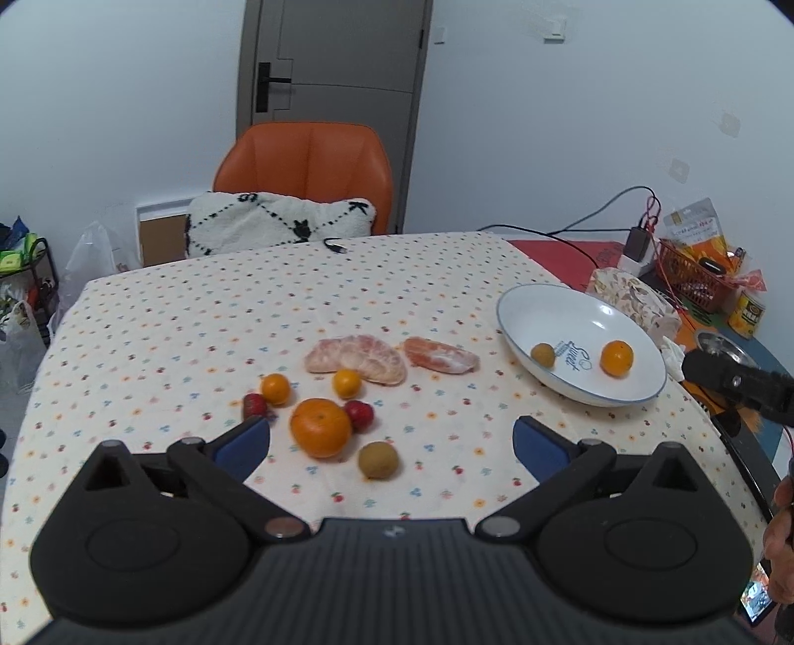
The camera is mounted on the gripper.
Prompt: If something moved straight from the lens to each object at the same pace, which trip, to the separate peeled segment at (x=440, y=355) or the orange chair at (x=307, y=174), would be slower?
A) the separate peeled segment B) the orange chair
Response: B

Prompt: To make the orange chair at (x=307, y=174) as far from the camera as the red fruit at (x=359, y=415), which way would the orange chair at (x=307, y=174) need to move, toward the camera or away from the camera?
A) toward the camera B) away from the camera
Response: A

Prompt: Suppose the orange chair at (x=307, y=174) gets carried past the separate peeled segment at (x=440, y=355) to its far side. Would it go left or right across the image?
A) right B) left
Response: A

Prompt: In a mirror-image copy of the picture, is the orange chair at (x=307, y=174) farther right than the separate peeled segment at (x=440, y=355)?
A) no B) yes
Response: B

